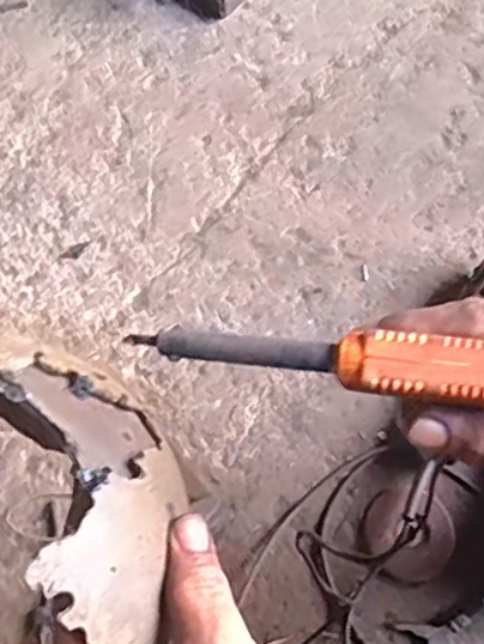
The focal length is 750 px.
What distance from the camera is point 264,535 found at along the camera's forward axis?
2.682ft

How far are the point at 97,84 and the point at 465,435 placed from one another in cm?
87.7

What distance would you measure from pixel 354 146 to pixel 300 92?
11.2 centimetres

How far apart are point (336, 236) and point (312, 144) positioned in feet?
0.465

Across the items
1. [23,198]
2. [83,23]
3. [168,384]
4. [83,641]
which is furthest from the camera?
[83,23]

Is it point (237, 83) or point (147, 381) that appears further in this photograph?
point (237, 83)

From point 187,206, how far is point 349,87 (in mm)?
286

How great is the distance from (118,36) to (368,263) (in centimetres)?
48.4

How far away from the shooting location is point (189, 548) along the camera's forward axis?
29.8 centimetres

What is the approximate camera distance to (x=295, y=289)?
0.917m

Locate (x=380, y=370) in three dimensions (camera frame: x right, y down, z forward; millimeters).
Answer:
(49, 17, 266)

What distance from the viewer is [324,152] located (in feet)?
3.218

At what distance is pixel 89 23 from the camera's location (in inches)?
41.84

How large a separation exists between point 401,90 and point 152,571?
0.873 meters

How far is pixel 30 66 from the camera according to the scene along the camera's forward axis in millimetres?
1036

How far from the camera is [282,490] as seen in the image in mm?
832

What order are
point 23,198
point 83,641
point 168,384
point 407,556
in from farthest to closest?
point 23,198
point 168,384
point 407,556
point 83,641

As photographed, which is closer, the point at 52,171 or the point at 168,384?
the point at 168,384

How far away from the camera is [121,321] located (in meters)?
0.906

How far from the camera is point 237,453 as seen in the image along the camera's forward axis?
0.847 meters

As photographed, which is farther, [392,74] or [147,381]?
[392,74]

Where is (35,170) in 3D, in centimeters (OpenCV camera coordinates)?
(-26.5, -19.6, 97.9)

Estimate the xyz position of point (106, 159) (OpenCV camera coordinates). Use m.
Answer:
(-0.177, -0.212, 0.984)
